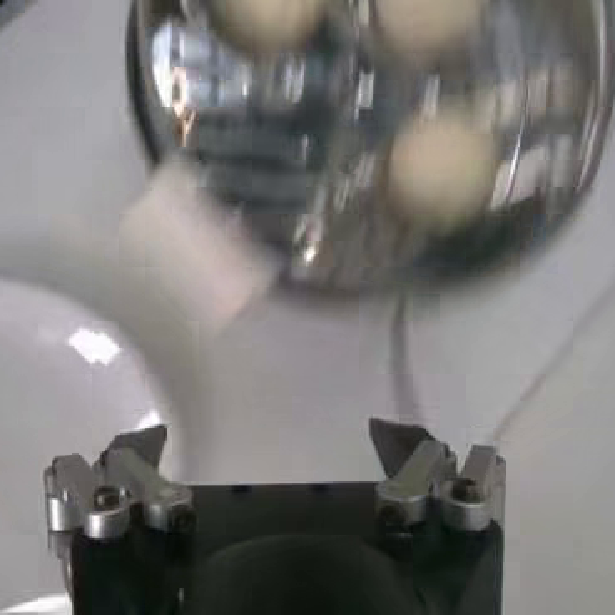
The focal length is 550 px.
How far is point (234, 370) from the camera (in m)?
0.507
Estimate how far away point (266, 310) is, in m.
0.515
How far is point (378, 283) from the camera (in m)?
0.363
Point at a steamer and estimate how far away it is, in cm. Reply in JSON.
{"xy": [554, 182], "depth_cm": 34.1}
